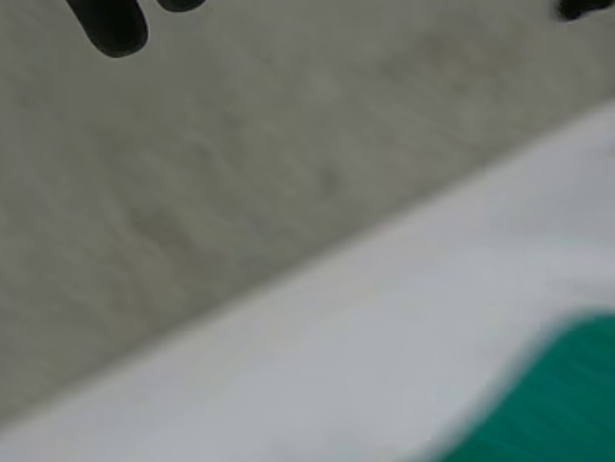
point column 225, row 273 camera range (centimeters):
69
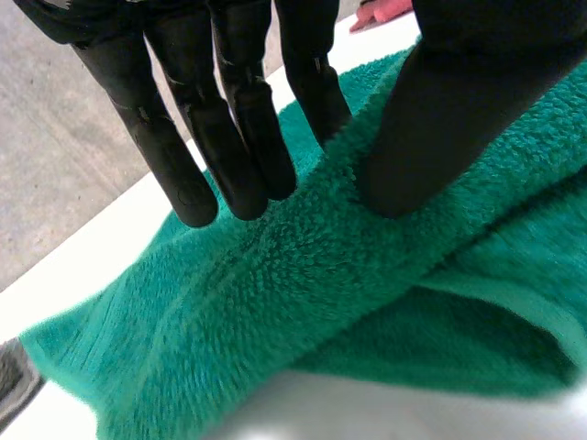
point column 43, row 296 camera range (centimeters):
39
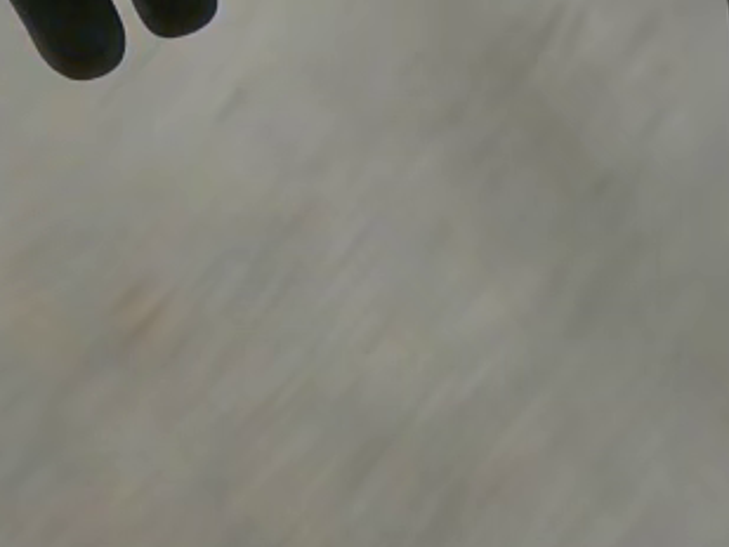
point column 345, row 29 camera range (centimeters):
59
